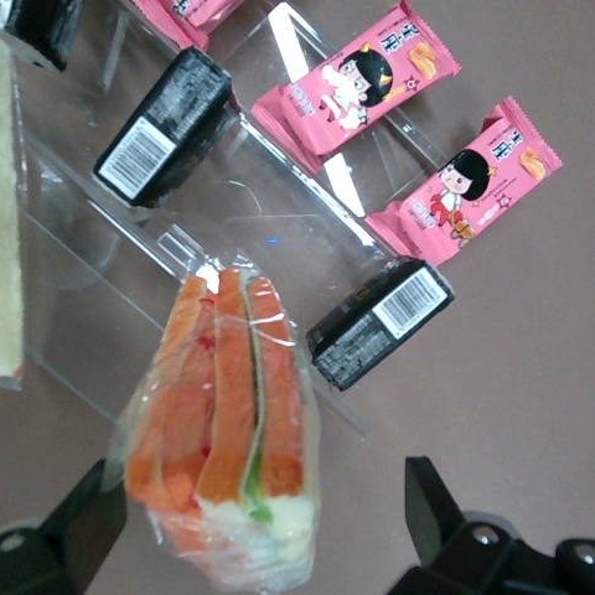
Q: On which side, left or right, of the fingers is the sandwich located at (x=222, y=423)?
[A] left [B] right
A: [A]
